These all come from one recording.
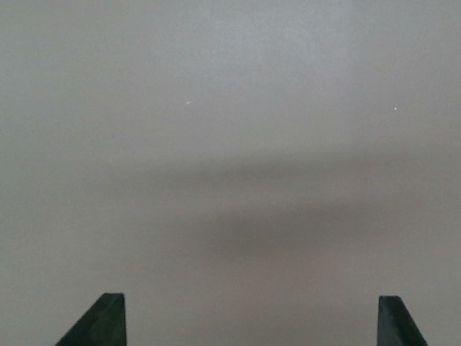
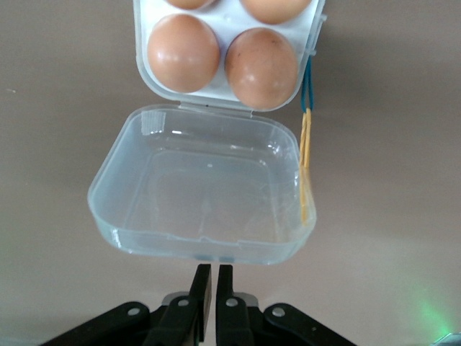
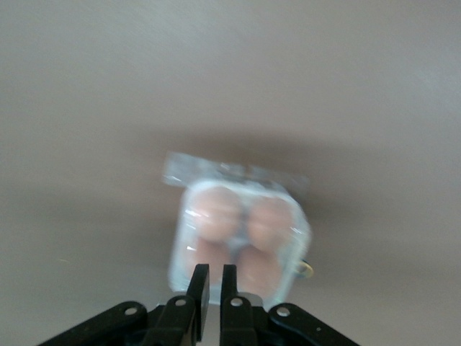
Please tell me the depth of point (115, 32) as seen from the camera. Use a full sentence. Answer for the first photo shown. The camera is separated from point (115, 32) by 560 mm.
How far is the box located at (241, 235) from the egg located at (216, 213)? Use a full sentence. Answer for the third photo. The real-world distance between the box located at (241, 235) and the egg located at (216, 213) is approximately 38 mm.
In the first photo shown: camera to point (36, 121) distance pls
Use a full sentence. From the lens, point (36, 121) is about 596 mm away.
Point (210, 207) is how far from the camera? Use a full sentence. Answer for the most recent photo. The scene depth at point (210, 207) is 223 mm.
